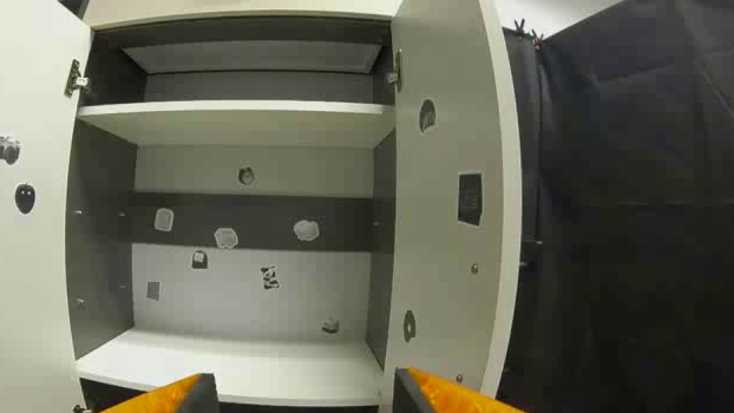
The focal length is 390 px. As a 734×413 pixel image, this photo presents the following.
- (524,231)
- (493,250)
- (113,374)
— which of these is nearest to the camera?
(493,250)

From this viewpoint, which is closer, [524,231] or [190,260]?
[190,260]

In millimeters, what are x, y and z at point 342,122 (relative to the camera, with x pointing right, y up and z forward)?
(-34, 144, 557)

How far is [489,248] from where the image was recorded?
10.00 inches

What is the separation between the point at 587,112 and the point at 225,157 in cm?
99.7

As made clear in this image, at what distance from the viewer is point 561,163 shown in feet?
3.526

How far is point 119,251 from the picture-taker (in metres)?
0.607

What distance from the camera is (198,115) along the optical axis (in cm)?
49.2

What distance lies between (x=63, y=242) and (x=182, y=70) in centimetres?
46.8

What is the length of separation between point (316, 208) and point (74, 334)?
52.0 centimetres

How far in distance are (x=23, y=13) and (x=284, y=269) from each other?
673mm

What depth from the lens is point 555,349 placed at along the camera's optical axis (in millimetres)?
993

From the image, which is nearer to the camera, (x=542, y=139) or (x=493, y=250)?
(x=493, y=250)

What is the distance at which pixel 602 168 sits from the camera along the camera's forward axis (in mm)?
913

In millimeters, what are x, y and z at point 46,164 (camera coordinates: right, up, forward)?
(-405, 63, 353)

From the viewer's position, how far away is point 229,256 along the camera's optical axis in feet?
2.335

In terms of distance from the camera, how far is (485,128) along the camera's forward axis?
263mm

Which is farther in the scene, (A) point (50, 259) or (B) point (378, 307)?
(B) point (378, 307)

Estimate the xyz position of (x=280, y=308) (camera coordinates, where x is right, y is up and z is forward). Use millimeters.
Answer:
(-170, -236, 724)

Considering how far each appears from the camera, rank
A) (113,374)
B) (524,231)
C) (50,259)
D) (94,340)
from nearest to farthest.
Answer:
1. (50,259)
2. (113,374)
3. (94,340)
4. (524,231)

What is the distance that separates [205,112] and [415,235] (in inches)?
13.41

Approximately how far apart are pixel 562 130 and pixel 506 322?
3.427 ft

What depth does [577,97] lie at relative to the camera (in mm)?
993
